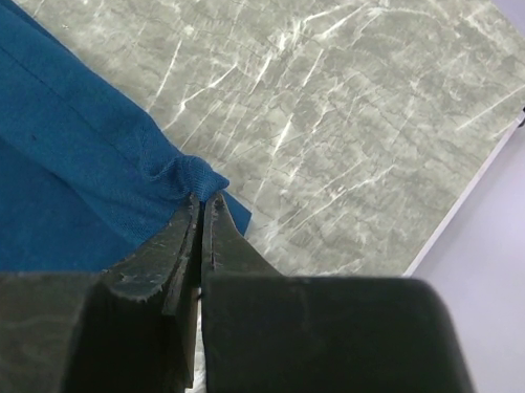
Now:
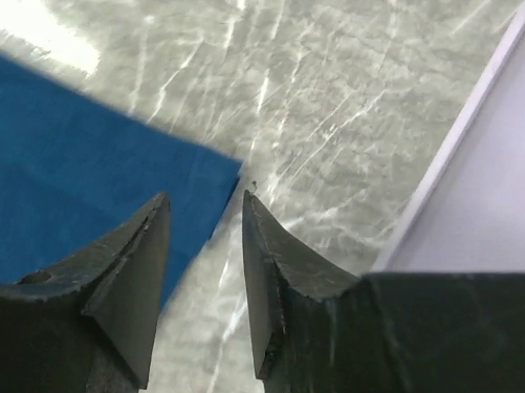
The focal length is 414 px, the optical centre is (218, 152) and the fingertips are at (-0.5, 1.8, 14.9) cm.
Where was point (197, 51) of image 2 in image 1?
[228, 76]
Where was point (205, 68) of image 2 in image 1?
[232, 95]
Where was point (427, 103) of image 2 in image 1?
[427, 187]
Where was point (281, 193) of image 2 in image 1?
[278, 244]
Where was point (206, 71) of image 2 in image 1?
[233, 98]
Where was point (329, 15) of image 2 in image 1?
[358, 80]
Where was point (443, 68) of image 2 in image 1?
[446, 159]
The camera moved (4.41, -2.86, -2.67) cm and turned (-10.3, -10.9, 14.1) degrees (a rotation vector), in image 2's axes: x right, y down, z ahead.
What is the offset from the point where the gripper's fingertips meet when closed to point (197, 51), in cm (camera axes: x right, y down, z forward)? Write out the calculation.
Match in image 1: (228, 76)
Lens distortion: small
Without the rotation = (228, 76) rotated by (10.3, 10.9, -14.1) degrees = (280, -16)
Parallax in x = 280 - 197 = 83 px
Pixels from centre = 280 - 218 = 62 px
Depth = (focal length * move right - pixels from centre * move ahead) / parallax = (414 * 4.41 - 62 * (-2.67)) / 83 = (1825.74 - (-165.54)) / 83 = 1991.28 / 83 = 24.0 cm
Right of the camera = (x - centre x) * depth / focal length = (197 - 218) * 24.0 / 414 = -1.2 cm
Down from the camera = (y - centre y) * depth / focal length = (51 - 152) * 24.0 / 414 = -5.9 cm
Offset = (right, down, depth) - fingertips = (-1.2, -5.9, 24.0) - (-0.5, 1.8, 14.9) = (-0.7, -7.7, 9.1) cm
Between the fingers? no
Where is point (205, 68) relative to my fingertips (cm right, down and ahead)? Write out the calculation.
Match in image 1: (232, 95)
Lens distortion: small
Without the rotation = (232, 95) rotated by (10.3, 10.9, -14.1) degrees = (289, 3)
Parallax in x = 289 - 205 = 84 px
Pixels from centre = 289 - 218 = 71 px
Depth = (focal length * move right - pixels from centre * move ahead) / parallax = (414 * 4.41 - 71 * (-2.67)) / 84 = (1825.74 - (-189.57)) / 84 = 2015.31 / 84 = 24.0 cm
Right of the camera = (x - centre x) * depth / focal length = (205 - 218) * 24.0 / 414 = -0.8 cm
Down from the camera = (y - centre y) * depth / focal length = (68 - 152) * 24.0 / 414 = -4.9 cm
Offset = (right, down, depth) - fingertips = (-0.8, -4.9, 24.0) - (-0.5, 1.8, 14.9) = (-0.3, -6.7, 9.1) cm
Between the fingers? no
